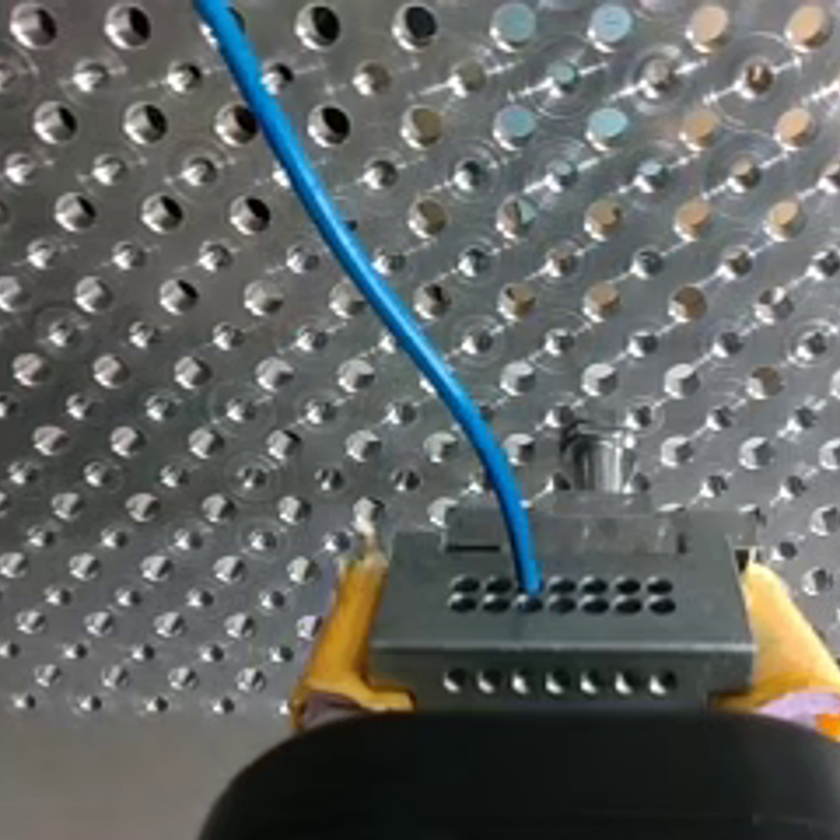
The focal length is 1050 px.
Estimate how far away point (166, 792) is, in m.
0.342
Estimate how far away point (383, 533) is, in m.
0.286
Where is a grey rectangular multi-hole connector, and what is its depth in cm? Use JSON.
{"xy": [628, 638], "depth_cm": 11.3}
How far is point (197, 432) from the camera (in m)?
0.273
